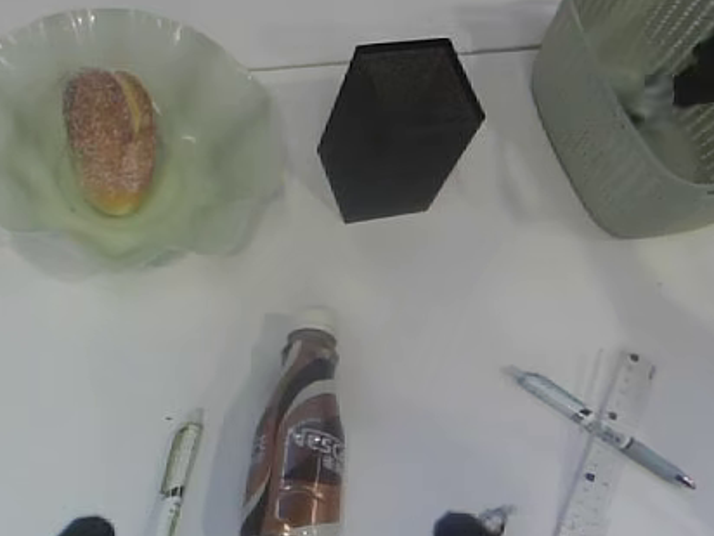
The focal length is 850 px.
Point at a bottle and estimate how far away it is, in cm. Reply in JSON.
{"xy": [295, 455], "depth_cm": 49.6}
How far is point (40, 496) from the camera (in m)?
0.514
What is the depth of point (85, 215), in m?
0.600
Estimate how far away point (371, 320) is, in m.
0.611
